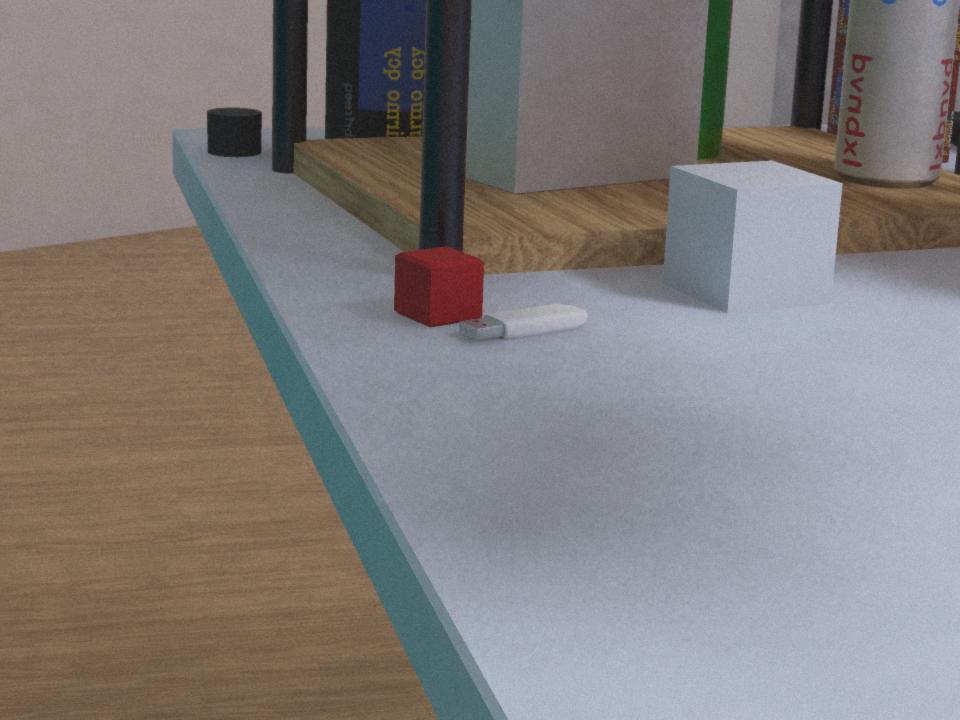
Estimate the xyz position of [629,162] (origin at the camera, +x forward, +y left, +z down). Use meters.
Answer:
(0.889, -0.073, -0.096)

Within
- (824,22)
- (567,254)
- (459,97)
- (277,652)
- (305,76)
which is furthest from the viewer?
(277,652)

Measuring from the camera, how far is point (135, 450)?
2420 mm

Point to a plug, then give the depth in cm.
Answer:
[524, 322], 68.1 cm

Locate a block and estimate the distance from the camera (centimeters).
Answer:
(438,286), 68.7 centimeters

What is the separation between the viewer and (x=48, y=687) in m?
1.770

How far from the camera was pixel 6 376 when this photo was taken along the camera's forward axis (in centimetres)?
270.4

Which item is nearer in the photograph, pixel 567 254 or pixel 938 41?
pixel 567 254

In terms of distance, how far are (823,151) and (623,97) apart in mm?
174

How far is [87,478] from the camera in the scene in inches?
91.10

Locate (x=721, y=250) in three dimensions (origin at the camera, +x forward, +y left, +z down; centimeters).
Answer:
(72.8, -9.6, -4.4)

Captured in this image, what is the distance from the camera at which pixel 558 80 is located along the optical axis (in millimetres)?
852

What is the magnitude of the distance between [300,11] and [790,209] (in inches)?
13.03

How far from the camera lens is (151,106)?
3.570m

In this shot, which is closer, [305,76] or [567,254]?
[567,254]

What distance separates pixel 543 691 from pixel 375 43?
636 millimetres

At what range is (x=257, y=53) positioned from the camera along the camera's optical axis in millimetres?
3702

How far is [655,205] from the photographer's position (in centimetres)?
84.6

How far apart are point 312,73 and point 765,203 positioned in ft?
10.374
